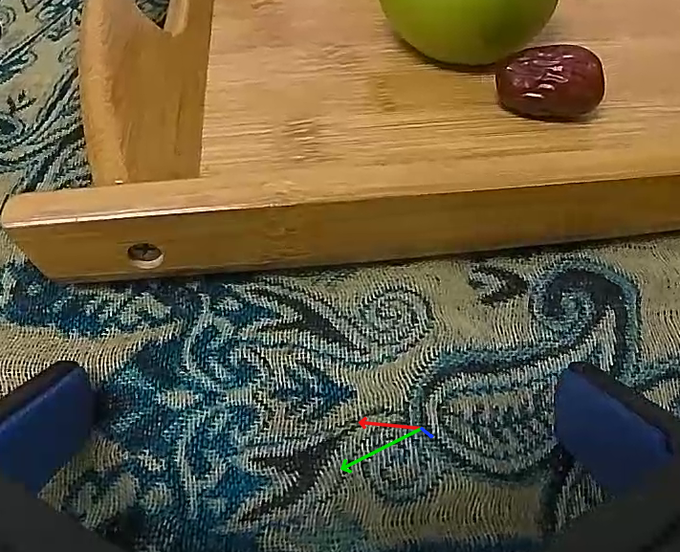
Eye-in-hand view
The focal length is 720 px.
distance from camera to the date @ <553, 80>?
19.2cm.
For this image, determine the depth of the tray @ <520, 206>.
16.3cm.
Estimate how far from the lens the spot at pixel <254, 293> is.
17.3cm.
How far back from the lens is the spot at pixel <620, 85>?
21.6cm.
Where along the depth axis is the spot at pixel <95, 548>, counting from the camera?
6.7cm.
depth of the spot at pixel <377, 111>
20.5cm.
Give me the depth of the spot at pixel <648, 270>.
17.8cm.
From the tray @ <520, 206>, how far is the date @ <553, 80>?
5.2cm.
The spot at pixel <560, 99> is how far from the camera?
19.4cm.
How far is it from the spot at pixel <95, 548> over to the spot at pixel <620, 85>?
21.0cm.
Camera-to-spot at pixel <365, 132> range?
19.9cm.
